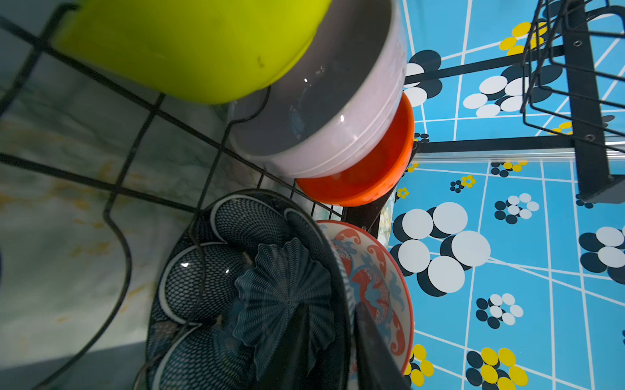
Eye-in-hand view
fingers to the lime-green bowl at 202,44 forward along the tool axis - 1.2 cm
the orange bowl at 371,175 horizontal offset from tool tip - right 3.4 cm
lateral move to align with the lime-green bowl at 202,44 - left 3.6 cm
left/right shift for the red-blue floral bowl at 375,280 - right 3.9 cm
the orange bowl at 371,175 above/below tool axis (wrist cam) - up 2.4 cm
fingertips to the red-blue floral bowl at 375,280 along approach axis - 6.5 cm
Hand cam up/down from the gripper axis for the lime-green bowl at 202,44 - up
